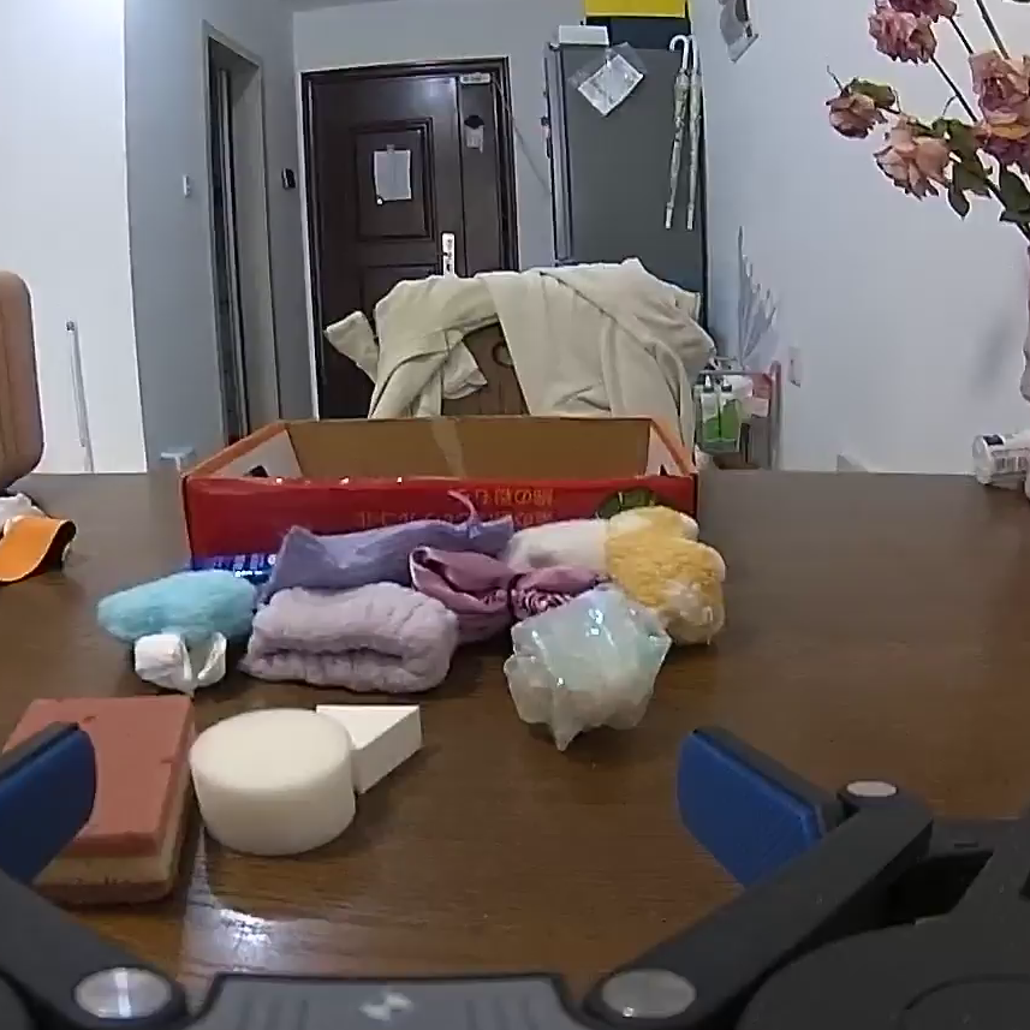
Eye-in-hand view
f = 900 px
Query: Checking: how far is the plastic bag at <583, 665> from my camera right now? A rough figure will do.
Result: 34 cm
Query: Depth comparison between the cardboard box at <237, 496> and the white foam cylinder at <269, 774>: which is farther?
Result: the cardboard box
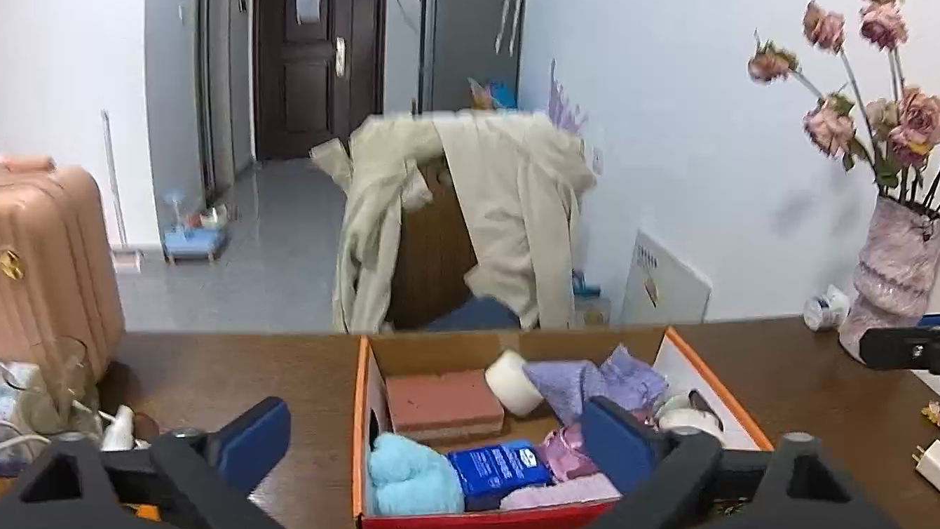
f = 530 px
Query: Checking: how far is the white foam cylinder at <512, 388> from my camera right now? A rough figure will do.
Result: 48 cm
